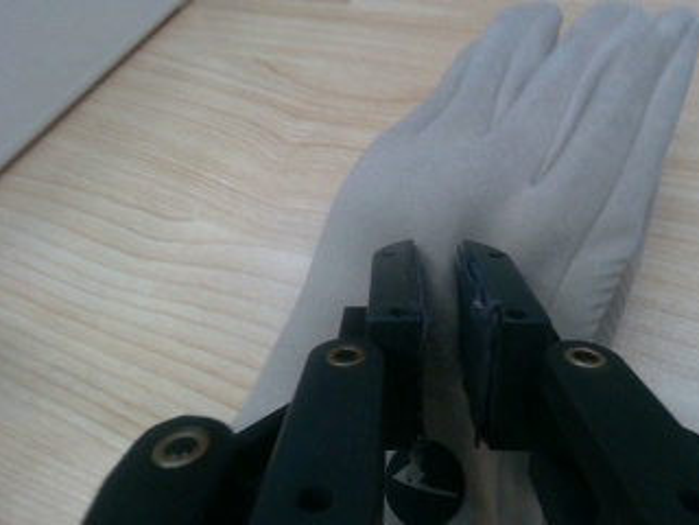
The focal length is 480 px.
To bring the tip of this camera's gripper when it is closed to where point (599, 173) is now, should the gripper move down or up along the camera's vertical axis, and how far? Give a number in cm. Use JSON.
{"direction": "up", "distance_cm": 2.6}

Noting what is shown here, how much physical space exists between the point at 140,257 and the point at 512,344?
15.4 centimetres

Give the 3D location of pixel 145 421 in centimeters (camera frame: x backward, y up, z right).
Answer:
(-14.9, -4.8, -6.1)

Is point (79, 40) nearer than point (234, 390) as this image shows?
No

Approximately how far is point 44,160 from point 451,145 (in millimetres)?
199

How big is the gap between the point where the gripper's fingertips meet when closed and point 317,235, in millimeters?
72

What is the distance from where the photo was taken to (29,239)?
7.92 inches

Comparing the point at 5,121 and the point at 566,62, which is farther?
the point at 5,121

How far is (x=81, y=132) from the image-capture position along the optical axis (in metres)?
0.234

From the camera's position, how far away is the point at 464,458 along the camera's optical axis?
7.7cm

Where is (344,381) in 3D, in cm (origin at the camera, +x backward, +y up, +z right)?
(-6.4, -1.6, -0.1)

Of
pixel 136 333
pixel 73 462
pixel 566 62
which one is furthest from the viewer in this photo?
pixel 136 333

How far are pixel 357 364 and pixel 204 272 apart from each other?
4.73 inches

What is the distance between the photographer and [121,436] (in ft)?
0.485

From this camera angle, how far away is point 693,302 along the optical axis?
13.2 cm

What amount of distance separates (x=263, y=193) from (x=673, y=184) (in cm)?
15.0

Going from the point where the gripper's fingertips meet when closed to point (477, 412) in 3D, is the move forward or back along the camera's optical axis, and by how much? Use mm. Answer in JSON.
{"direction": "back", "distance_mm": 34}

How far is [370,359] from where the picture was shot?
68 millimetres

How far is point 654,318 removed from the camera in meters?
0.132

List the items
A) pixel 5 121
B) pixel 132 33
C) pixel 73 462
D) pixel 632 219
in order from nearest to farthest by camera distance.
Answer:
pixel 632 219
pixel 73 462
pixel 5 121
pixel 132 33

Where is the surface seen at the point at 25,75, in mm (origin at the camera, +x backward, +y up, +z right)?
(-224, 83, -144)

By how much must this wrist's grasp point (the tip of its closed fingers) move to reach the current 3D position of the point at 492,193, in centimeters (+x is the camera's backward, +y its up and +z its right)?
(1.0, 2.1, 1.3)

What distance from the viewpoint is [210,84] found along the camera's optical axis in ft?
0.778

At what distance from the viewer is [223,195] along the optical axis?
19.4cm

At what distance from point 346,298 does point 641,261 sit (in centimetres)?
9.8

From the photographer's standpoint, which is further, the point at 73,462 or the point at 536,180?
the point at 73,462

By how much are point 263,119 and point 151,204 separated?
0.197 ft
